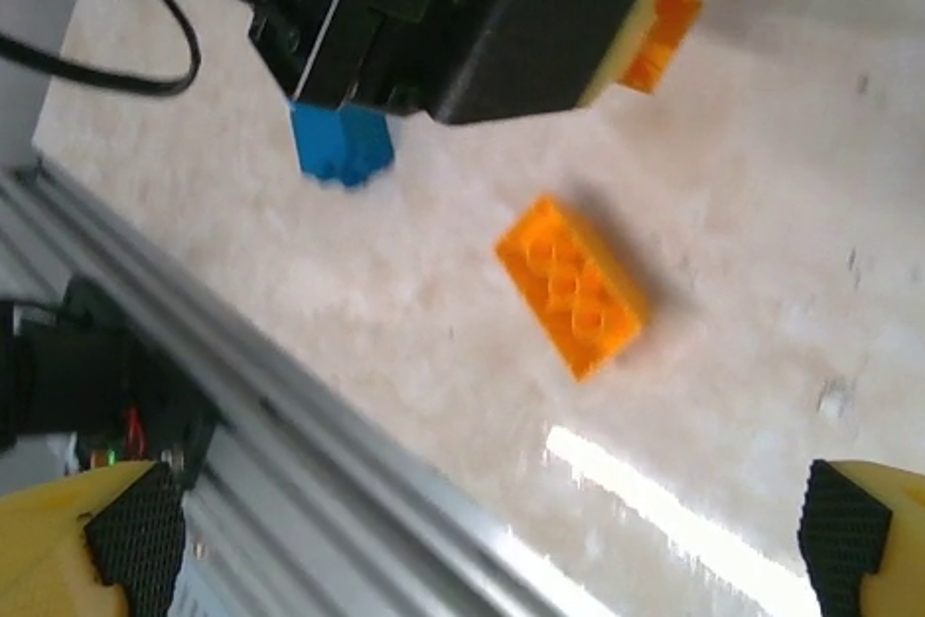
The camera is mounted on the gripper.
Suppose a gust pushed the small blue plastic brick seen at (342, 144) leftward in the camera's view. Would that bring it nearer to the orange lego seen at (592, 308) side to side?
no
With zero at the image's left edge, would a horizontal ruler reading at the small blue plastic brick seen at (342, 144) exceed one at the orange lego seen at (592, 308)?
no
